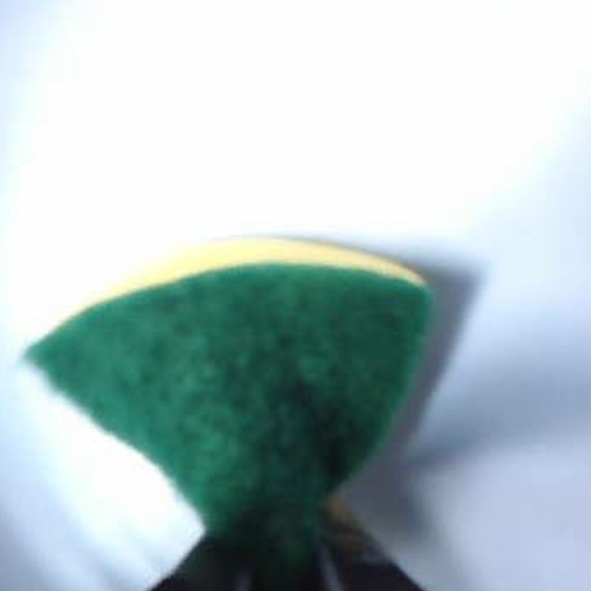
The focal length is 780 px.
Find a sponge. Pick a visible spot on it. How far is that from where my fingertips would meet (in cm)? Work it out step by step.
Where the fingertips would meet: pixel (282, 507), depth ~ 13.4 cm
Sponge: pixel (253, 360), depth ~ 12.8 cm
Ahead = object depth - fingertip depth = 12.8 - 13.4 = -0.6 cm
Right of the fingertips ~ -0.5 cm
Down from the fingertips ~ -2.5 cm
Distance = sqrt(ahead**2 + right**2 + down**2) = sqrt((-0.6)**2 + (-0.5)**2 + (-2.5)**2) = 2.6 cm
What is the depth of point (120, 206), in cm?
15.2
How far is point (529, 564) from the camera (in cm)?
16.3
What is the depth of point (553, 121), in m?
0.138
